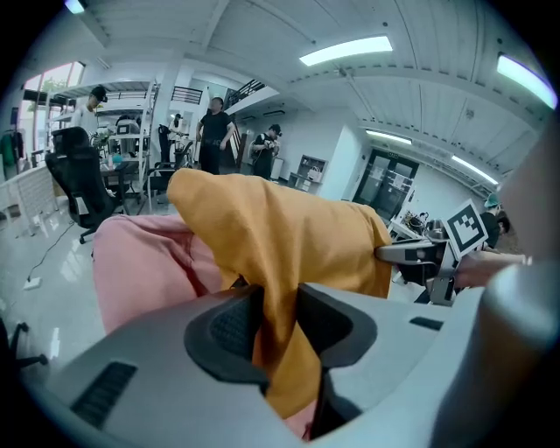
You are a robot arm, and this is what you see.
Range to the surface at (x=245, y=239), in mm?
97 mm

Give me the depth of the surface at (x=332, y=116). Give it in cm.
282.5 cm

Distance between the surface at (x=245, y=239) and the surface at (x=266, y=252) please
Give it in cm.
1.9 cm

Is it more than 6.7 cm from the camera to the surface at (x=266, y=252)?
Yes

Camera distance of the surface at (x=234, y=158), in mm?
4802 mm

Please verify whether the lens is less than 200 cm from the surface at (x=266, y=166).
No

